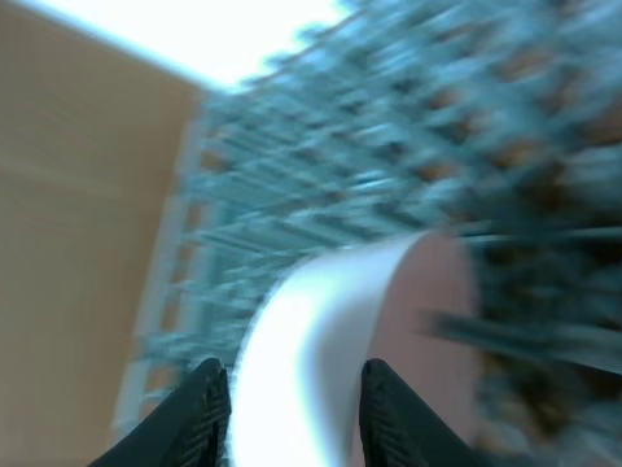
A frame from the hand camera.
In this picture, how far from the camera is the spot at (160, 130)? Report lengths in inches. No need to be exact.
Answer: 26 in
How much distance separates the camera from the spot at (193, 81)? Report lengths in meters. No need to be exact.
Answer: 0.67 m
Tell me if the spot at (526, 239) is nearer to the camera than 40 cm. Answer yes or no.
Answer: yes
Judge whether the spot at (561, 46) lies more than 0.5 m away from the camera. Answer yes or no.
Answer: no
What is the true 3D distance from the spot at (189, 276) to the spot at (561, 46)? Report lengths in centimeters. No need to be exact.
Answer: 40 cm
